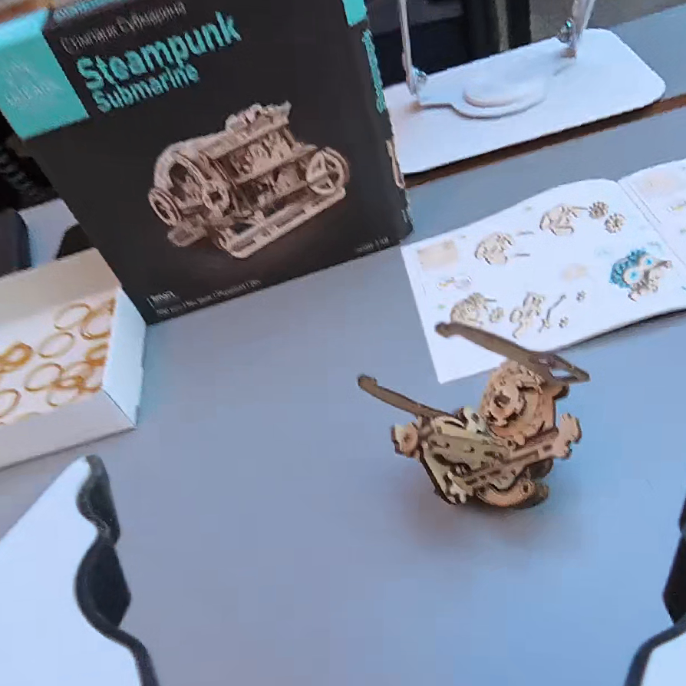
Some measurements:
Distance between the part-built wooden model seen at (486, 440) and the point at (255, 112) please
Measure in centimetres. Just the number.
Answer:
23.8
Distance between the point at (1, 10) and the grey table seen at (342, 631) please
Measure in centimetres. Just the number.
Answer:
171.6
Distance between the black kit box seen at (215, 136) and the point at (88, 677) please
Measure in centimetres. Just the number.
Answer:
36.6
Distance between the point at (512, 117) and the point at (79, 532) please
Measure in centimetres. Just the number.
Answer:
52.2
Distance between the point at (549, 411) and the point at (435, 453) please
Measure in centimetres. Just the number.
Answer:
5.8
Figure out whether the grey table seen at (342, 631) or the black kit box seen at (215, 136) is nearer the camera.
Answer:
grey table
